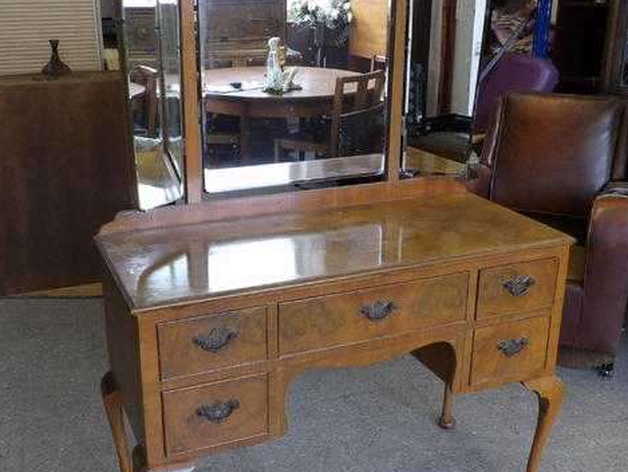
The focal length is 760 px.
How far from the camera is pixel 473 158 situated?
3020mm

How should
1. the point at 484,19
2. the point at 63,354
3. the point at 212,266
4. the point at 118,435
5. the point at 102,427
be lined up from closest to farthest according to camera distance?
the point at 212,266, the point at 118,435, the point at 102,427, the point at 63,354, the point at 484,19

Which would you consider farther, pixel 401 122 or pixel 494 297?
pixel 401 122

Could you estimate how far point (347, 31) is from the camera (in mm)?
2157

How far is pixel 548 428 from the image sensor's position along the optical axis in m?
2.09

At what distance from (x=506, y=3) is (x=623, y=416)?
2.76m

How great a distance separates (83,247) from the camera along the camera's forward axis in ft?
11.6

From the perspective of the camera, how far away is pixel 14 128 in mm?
3251

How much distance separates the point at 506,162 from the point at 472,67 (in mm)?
423

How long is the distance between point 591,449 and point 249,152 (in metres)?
1.43

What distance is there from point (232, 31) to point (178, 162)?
1.22 feet

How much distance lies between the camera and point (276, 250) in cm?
177

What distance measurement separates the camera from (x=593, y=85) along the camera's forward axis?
13.2 feet

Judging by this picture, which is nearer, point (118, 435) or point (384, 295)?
point (384, 295)

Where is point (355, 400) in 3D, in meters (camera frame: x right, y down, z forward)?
(0.15, 0.58, 2.70)

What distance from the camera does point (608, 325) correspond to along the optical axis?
8.96ft

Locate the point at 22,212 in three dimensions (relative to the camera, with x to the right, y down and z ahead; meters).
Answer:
(-1.29, -0.10, 3.37)

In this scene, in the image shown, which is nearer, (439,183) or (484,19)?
(439,183)

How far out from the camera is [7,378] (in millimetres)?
2798

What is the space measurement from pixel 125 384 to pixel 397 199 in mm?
900

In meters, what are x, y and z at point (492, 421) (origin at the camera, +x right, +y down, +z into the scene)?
(0.60, 0.63, 2.59)

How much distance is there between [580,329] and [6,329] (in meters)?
2.29

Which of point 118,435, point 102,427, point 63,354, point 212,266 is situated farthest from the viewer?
point 63,354
